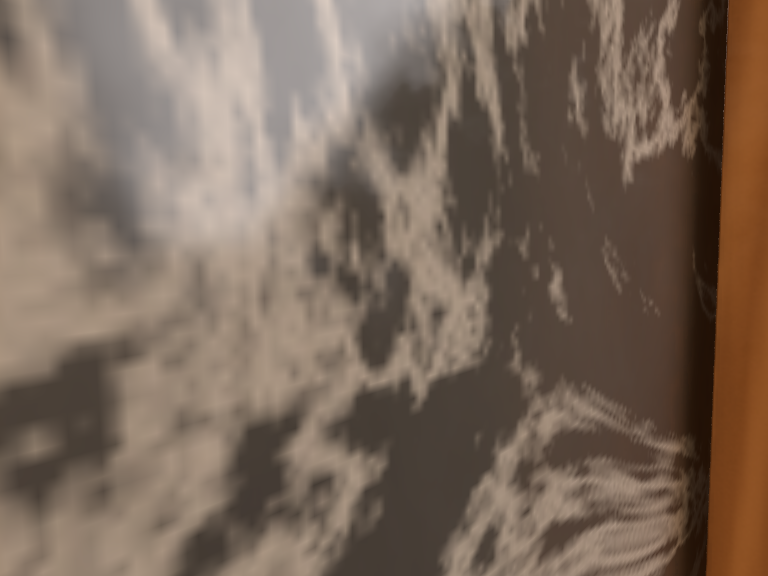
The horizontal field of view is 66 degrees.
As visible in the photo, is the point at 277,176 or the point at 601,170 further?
the point at 601,170

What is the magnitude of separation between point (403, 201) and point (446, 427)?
10.5 cm

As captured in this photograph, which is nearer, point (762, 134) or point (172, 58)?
point (172, 58)

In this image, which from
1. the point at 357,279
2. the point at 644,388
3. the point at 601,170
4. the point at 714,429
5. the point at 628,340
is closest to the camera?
the point at 357,279

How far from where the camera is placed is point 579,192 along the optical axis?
14.38 inches

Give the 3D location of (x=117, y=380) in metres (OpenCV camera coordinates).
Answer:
(-0.070, 0.024, 0.155)

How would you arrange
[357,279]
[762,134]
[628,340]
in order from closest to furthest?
[357,279] < [628,340] < [762,134]

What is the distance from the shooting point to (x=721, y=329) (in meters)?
0.56

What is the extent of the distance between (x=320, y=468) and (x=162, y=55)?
0.467 ft

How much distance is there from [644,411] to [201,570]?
15.89 inches

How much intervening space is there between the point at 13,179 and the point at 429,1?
0.18m

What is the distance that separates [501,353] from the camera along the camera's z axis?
0.997 feet

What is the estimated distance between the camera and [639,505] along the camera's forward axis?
0.48 metres

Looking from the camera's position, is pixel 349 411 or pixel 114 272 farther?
pixel 349 411

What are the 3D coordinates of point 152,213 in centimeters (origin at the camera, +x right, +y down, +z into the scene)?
(-6.3, -2.0, 16.0)

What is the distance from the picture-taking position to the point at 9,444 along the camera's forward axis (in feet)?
0.45

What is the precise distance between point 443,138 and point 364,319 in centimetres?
9.0

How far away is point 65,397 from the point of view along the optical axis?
146mm

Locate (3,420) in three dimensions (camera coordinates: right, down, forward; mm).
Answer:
(-87, 30, 136)

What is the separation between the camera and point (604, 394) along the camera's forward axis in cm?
41.3

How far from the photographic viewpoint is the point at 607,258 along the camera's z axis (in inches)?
15.94

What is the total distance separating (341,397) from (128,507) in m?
0.08

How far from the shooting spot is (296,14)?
0.635ft
